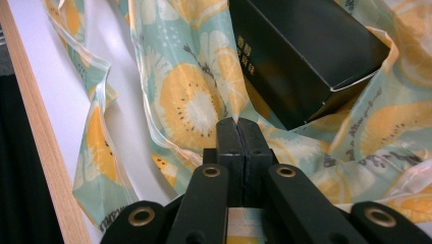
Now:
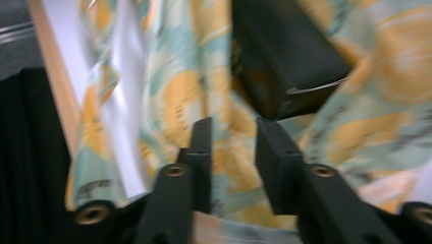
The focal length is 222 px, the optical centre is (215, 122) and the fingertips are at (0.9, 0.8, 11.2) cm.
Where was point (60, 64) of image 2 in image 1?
[29, 74]
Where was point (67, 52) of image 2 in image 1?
[36, 59]
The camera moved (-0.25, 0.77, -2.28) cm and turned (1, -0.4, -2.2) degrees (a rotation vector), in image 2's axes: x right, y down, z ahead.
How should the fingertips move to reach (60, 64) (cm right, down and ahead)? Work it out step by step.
Match in image 1: (29, 74)
Lens distortion: small
With the camera's turn undone = (29, 74) rotated by (-1, 0.4, 2.2) degrees = (34, 71)
Disparity in x = 34 − 60 = -26 px
Pixels from centre = 34 − 215 = -181 px
Depth = (focal length × move right − pixels from centre × move ahead) ÷ disparity = (222 × (-0.25) − (-181) × (-2.28)) ÷ (-26) = (-55.5 − 412.68) ÷ (-26) = -468.18 ÷ (-26) = 18.0 cm
Right of the camera ≈ -12.7 cm
Down from the camera ≈ -4.8 cm
From the fingertips = (right, down, depth) − fingertips = (-12.7, -4.8, 18.0) − (0.9, 0.8, 11.2) = (-13.6, -5.6, 6.8) cm
Between the fingers? no
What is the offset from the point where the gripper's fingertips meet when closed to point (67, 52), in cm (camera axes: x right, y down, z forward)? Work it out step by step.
Match in image 1: (36, 59)
Lens distortion: small
With the camera's turn undone = (36, 59) rotated by (-1, 0.4, 2.2) degrees = (42, 57)
Disparity in x = 42 − 67 = -25 px
Pixels from centre = 42 − 215 = -173 px
Depth = (focal length × move right − pixels from centre × move ahead) ÷ disparity = (222 × (-0.25) − (-173) × (-2.28)) ÷ (-25) = (-55.5 − 394.44) ÷ (-25) = -449.94 ÷ (-25) = 18.0 cm
Right of the camera ≈ -12.1 cm
Down from the camera ≈ -5.8 cm
From the fingertips = (right, down, depth) − fingertips = (-12.1, -5.8, 18.0) − (0.9, 0.8, 11.2) = (-13.0, -6.6, 6.8) cm
Between the fingers? no
